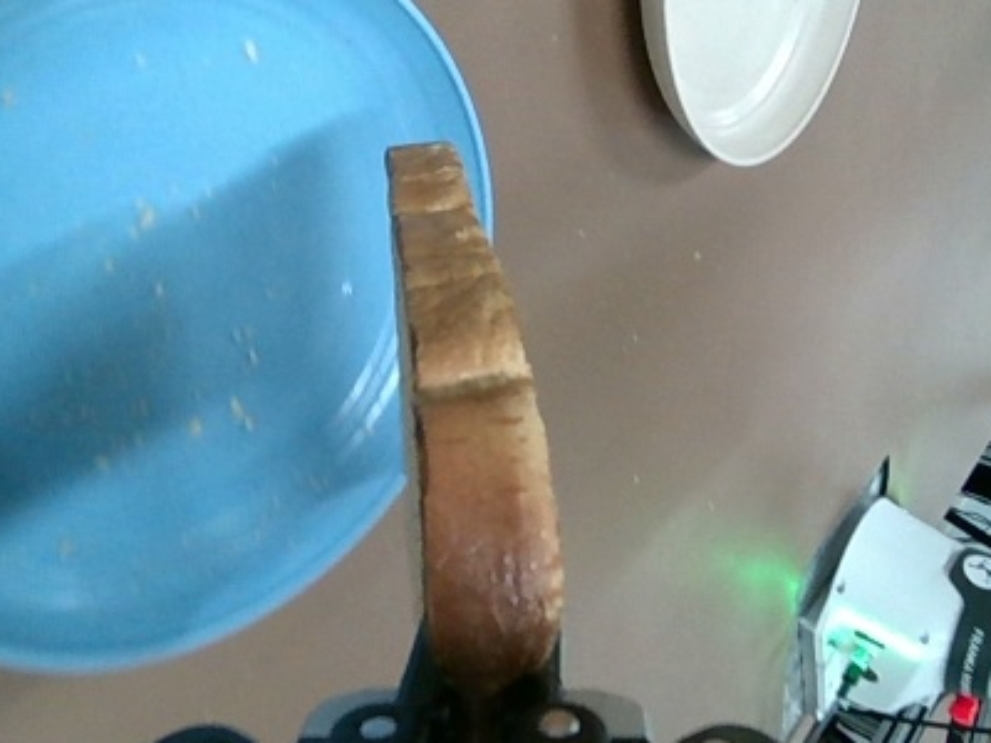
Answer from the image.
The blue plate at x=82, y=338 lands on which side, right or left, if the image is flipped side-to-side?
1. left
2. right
2

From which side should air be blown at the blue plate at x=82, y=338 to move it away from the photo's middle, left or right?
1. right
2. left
1

